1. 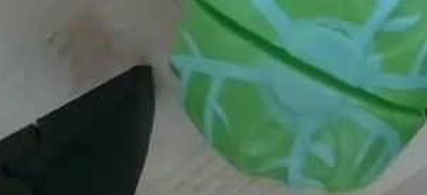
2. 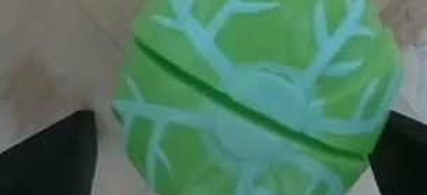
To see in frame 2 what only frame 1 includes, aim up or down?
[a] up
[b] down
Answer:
b
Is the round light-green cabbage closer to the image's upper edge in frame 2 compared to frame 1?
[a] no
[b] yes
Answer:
a
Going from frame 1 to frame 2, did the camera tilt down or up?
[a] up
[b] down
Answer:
a
